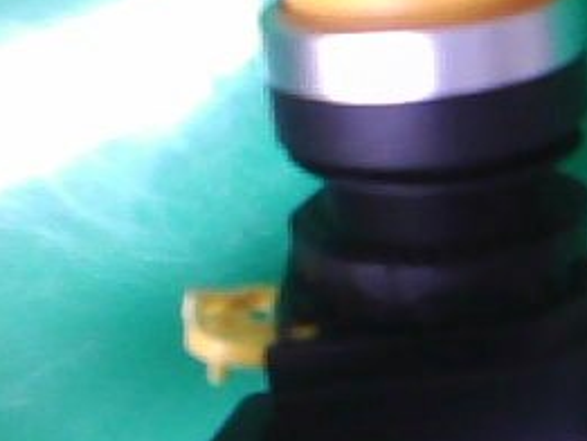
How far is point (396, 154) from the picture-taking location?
97 mm

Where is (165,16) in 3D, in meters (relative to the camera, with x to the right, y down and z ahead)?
(-0.016, -0.026, 0.146)

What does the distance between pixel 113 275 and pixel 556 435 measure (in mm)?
76

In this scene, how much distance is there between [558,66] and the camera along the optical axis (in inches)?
3.85

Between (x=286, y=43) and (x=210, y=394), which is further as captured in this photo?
(x=210, y=394)

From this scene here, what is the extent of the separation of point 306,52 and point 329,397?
31 millimetres

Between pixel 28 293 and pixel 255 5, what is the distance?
51 millimetres

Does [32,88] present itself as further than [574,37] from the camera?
Yes

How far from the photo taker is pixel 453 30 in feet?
0.306

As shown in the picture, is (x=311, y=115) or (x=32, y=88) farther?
(x=32, y=88)

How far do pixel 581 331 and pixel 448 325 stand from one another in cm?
1.2

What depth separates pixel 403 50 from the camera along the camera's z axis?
0.094 m

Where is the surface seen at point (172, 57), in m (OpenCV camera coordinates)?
(-0.016, -0.021, 0.148)

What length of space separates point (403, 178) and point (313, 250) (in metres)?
0.012

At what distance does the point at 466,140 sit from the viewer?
9.6 centimetres

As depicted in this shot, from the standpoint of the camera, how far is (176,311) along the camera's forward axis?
0.520ft

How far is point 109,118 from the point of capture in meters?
0.151

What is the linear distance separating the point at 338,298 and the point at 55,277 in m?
0.065

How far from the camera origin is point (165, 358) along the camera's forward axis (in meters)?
0.161

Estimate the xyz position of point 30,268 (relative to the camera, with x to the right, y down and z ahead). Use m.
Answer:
(-0.035, 0.006, 0.158)

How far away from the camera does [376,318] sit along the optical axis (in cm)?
10.2
